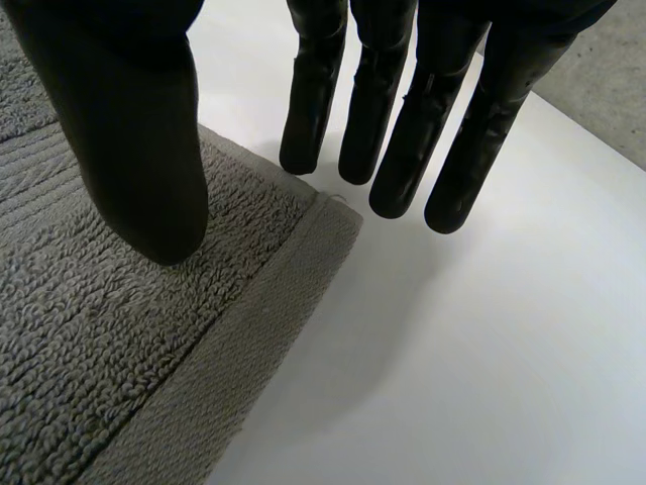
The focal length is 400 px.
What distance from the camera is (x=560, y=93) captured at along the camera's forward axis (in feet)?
1.554

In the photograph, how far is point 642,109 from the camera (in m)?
0.426

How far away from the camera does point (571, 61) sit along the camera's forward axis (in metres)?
0.458

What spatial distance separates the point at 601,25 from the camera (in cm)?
43.2

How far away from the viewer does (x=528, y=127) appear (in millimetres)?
380

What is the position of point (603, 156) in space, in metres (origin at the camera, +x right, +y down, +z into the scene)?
(0.293, -0.086, 0.407)

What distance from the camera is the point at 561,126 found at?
1.397 feet

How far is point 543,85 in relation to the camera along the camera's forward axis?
48.4cm

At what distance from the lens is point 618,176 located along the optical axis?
0.375 metres

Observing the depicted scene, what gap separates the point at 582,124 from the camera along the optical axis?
0.466 metres

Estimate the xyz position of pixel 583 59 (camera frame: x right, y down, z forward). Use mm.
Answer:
(302, -206, 449)
